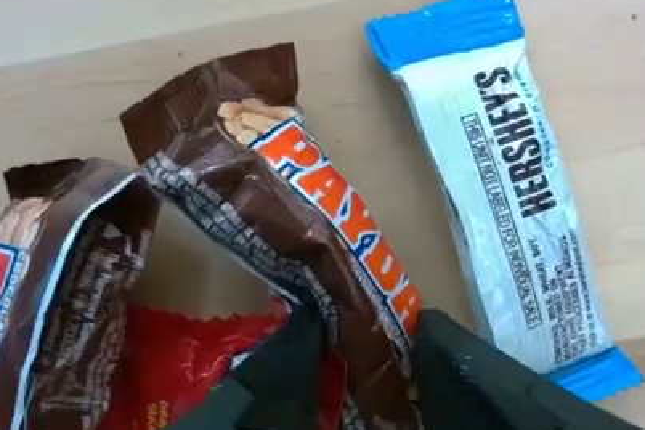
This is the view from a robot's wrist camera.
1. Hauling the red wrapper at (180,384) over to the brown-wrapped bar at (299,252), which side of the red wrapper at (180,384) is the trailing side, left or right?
left
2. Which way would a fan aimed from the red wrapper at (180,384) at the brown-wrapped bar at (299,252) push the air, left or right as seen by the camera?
right
